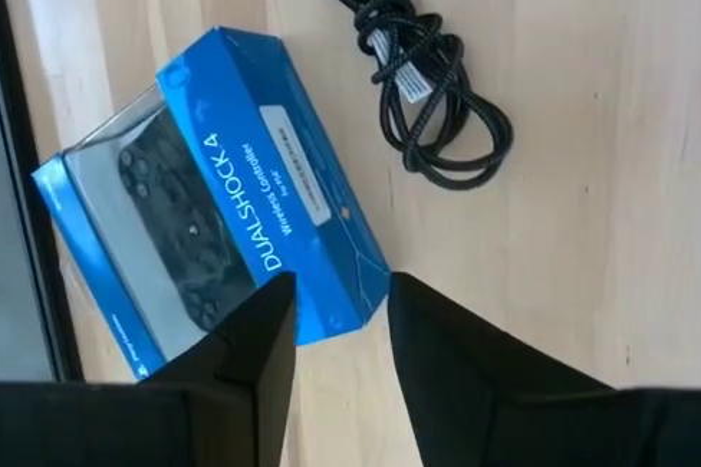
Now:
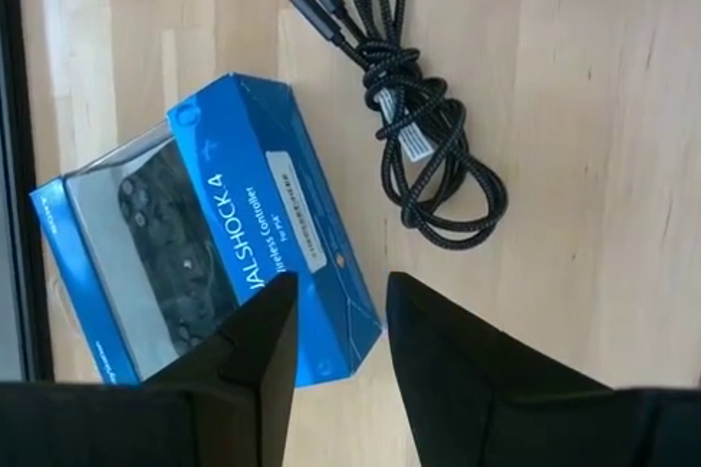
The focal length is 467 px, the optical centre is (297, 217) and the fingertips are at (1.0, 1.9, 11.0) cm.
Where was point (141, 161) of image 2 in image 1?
[138, 131]
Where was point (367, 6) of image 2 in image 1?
out of view
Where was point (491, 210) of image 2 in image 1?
[497, 146]
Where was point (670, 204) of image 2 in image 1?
[686, 129]
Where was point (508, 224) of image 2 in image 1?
[515, 159]
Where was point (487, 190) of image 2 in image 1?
[491, 126]
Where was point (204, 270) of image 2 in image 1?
[210, 236]
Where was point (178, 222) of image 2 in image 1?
[179, 188]
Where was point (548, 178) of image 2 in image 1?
[554, 108]
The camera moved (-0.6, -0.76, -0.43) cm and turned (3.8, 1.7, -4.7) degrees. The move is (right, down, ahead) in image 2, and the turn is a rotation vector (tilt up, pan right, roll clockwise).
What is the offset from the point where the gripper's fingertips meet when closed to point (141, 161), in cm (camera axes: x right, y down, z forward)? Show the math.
In image 1: (138, 131)
Lens distortion: small, but the parallax is too slight for a reliable depth
Depth by eye ≈ 27.2 cm
Right of the camera = (x - centre x) × depth / focal length = (141 - 297) × 27.2 / 467 = -9.1 cm
Down from the camera = (y - centre y) × depth / focal length = (161 - 217) × 27.2 / 467 = -3.3 cm
Offset = (right, down, depth) - fingertips = (-9.1, -3.3, 27.2) - (1.0, 1.9, 11.0) = (-10.1, -5.2, 16.2) cm
Would closing now pinch that exact spot? no
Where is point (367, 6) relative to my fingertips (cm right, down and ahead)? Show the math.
In image 1: out of view, so can't triangulate
Depth by eye ≈ 25.6 cm
Right of the camera = (x - centre x) × depth / focal length = (367 - 297) × 25.6 / 467 = 3.8 cm
Down from the camera = (y - centre y) × depth / focal length = (6 - 217) × 25.6 / 467 = -11.6 cm
Offset = (right, down, depth) - fingertips = (3.8, -11.6, 25.6) - (1.0, 1.9, 11.0) = (2.8, -13.5, 14.6) cm
Would closing now pinch that exact spot? no
